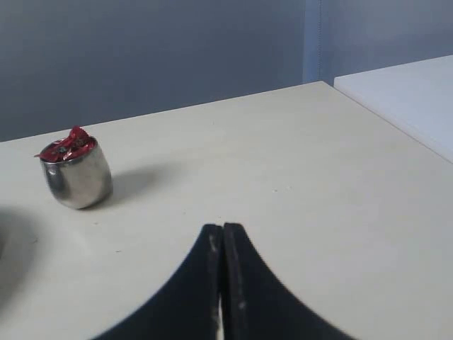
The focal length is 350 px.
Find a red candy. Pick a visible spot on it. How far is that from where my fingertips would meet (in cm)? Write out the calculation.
Where the fingertips would meet: at (223, 248), depth ≈ 12.0 cm
Red candy: at (66, 149), depth ≈ 41.8 cm
Forward = object depth − fingertip depth = 41.8 − 12.0 = 29.8 cm
Right of the fingertips ≈ -18.8 cm
Down from the fingertips ≈ -3.9 cm
Distance = √(forward² + right² + down²) = √(29.8² + (-18.8)² + (-3.9)²) = 35.4 cm
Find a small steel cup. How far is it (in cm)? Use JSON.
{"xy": [79, 182], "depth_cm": 41.3}
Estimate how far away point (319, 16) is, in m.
0.93
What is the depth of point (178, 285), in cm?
7.8
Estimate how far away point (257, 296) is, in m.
0.07
